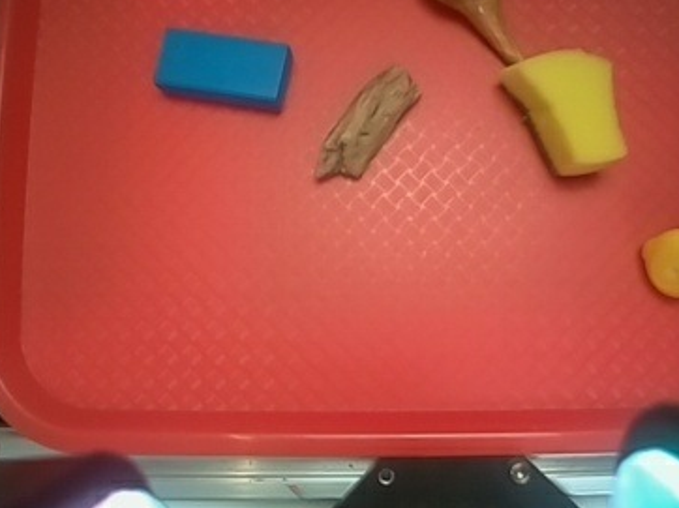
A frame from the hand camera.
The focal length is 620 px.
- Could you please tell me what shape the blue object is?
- The blue object is a rectangular block.
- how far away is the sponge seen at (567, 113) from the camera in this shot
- 0.269m
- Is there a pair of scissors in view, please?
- No, there isn't.
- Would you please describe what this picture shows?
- A red tray seen from above holds a blue block, a rough brown piece that looks like wood or bark, a yellow sponge-like piece, part of a wooden-looking item and a partly visible yellow-orange object, with gripper tips at the bottom corners.
